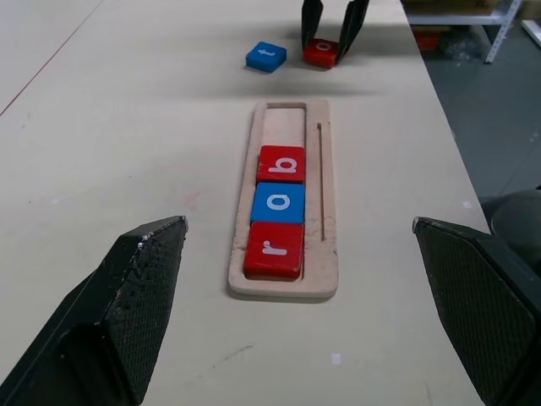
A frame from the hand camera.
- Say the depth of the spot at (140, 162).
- 0.242 m
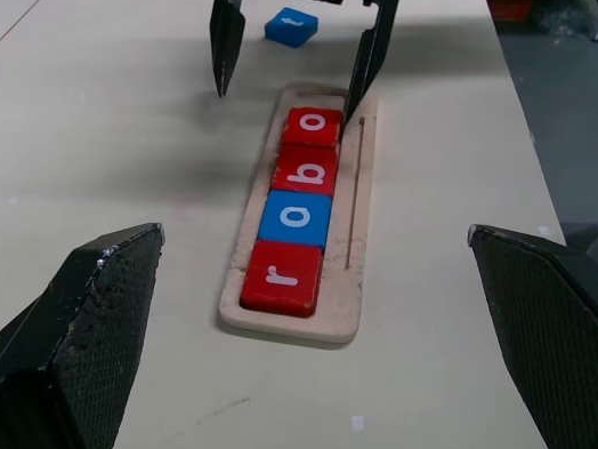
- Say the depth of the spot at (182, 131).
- 0.263 m
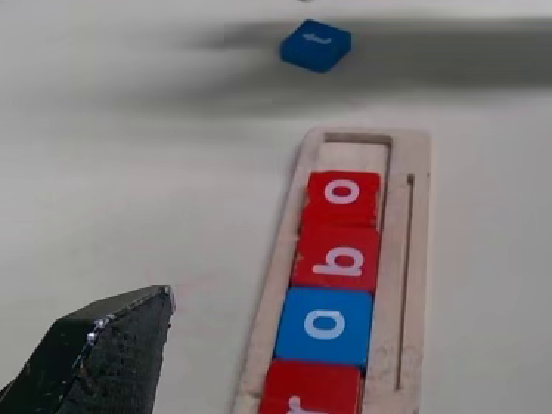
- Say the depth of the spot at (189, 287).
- 0.227 m
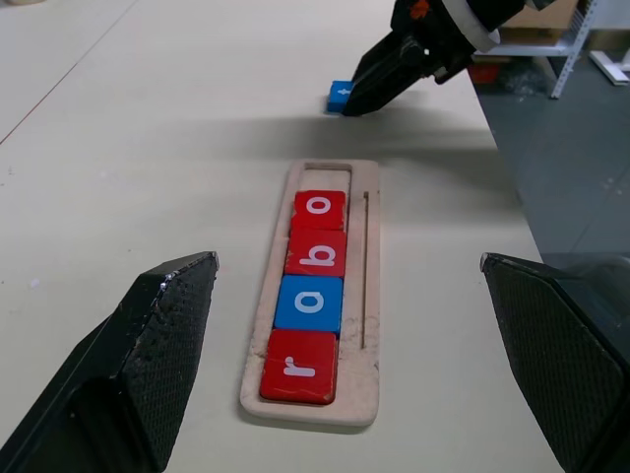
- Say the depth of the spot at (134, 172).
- 0.272 m
